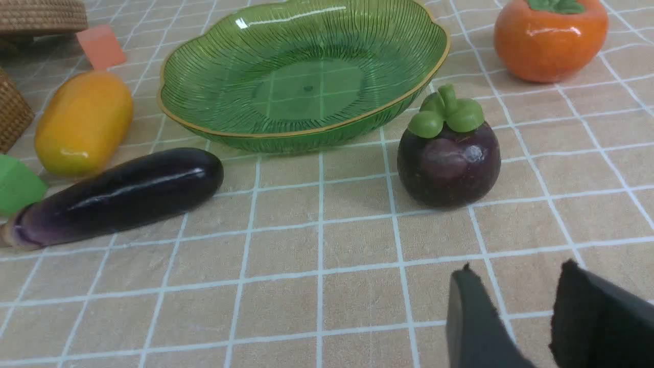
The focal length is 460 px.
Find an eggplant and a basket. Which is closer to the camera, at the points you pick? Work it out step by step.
Eggplant: pixel (157, 185), depth ≈ 30.4 cm
Basket: pixel (17, 114), depth ≈ 43.8 cm
Comparison: 30.4 < 43.8
Closer to the camera: eggplant
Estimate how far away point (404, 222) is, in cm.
29.3
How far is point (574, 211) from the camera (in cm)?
27.9
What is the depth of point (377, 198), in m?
0.311
